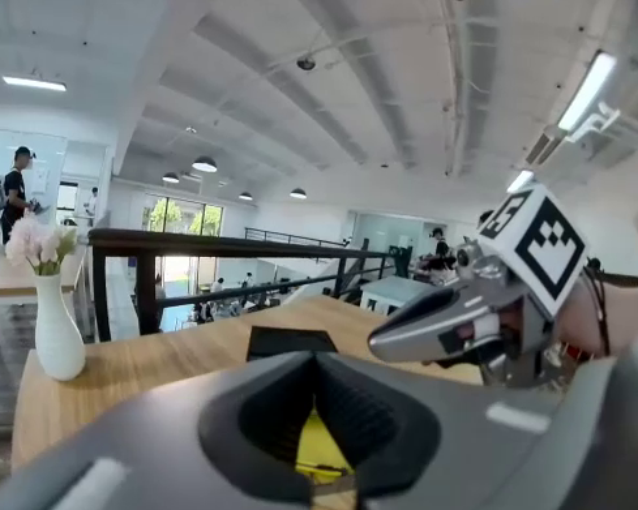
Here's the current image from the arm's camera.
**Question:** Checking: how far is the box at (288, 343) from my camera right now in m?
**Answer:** 0.42

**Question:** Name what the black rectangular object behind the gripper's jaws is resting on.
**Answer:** The wooden table

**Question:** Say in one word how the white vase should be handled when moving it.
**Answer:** Gently

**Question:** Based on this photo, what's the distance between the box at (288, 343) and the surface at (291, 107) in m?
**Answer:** 4.58

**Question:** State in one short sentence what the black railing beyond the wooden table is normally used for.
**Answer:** It keeps people from falling over the edge.

